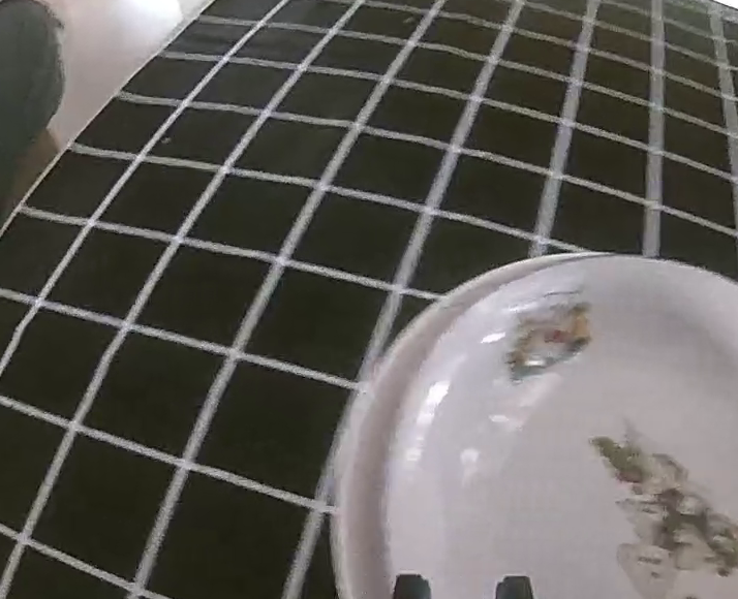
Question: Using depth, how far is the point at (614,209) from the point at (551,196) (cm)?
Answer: 3.2

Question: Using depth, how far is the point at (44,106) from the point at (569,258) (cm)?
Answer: 58.4

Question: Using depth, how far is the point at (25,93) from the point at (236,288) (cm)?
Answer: 45.8

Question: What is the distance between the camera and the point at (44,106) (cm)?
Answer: 57.9

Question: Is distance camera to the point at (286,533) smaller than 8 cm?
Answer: No.

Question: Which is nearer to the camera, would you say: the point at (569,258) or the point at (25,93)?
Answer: point at (569,258)

